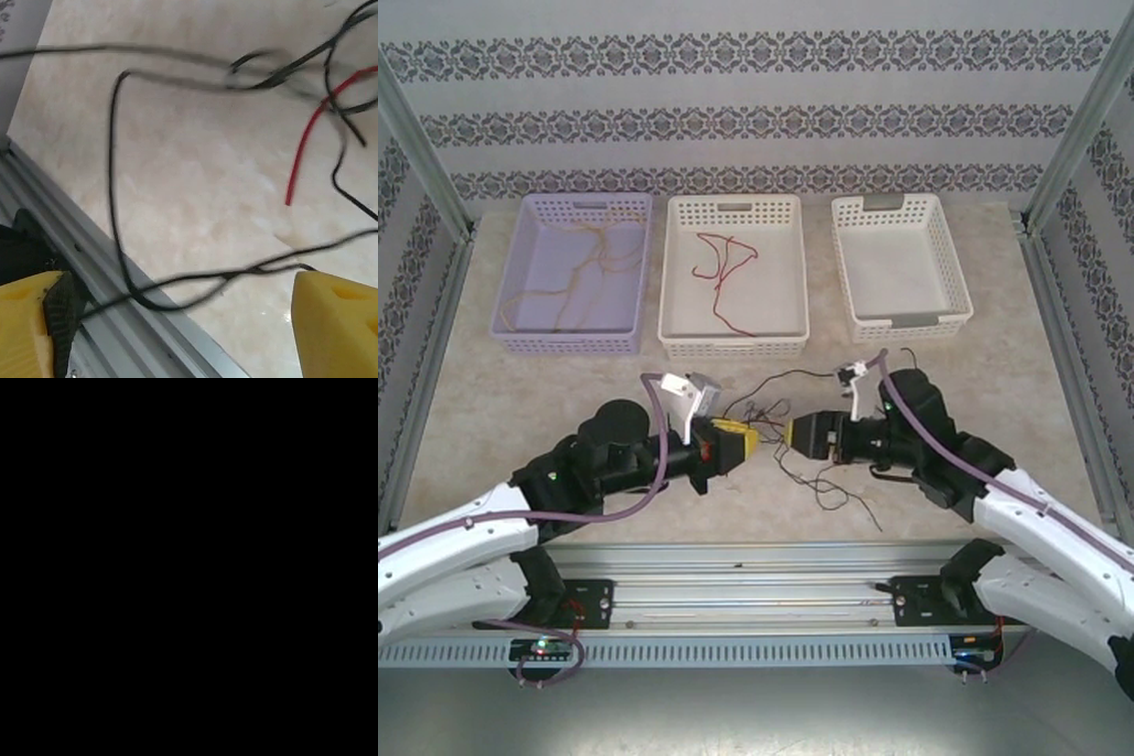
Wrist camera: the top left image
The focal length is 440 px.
Query: In end-effector terms, how much left/right and up/down until the tool tip points at the aluminium rail at pixel <148, 338> (millimetres)? Use signs: + is right and up.
Result: (-25, -221)
Query: Would the gripper still be short of the aluminium rail at pixel <148, 338> after advancing 400 mm in the direction it points?
Result: Nope
